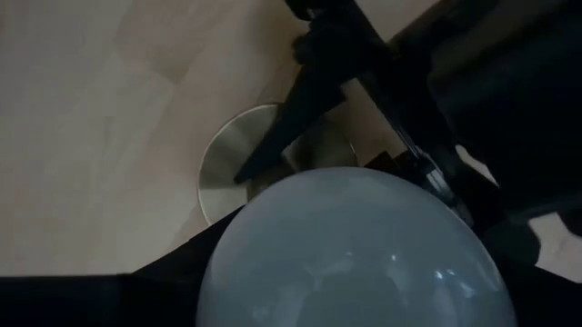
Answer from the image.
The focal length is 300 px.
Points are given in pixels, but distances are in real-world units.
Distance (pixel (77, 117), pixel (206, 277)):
187 millimetres.
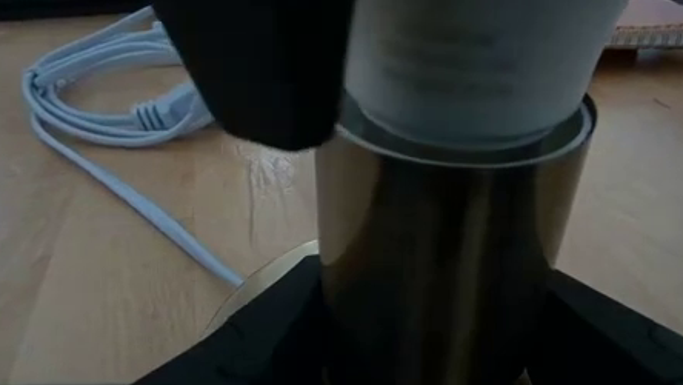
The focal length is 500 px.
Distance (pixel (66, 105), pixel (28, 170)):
73 millimetres.
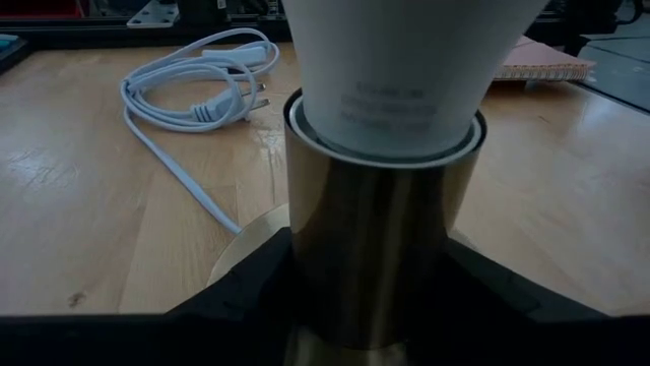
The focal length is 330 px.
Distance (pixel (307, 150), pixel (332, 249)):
23 millimetres.
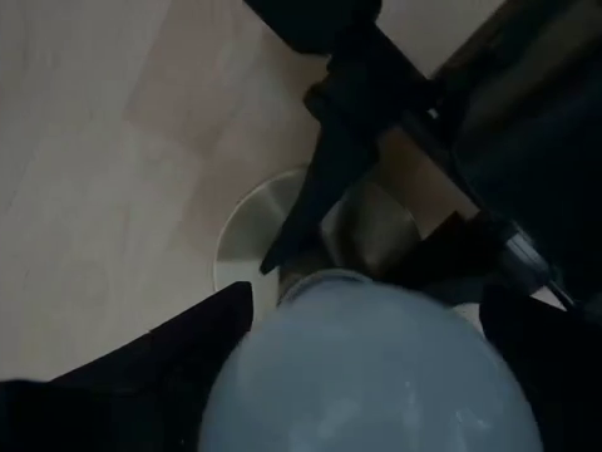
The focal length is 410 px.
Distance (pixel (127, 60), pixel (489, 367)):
184 millimetres.
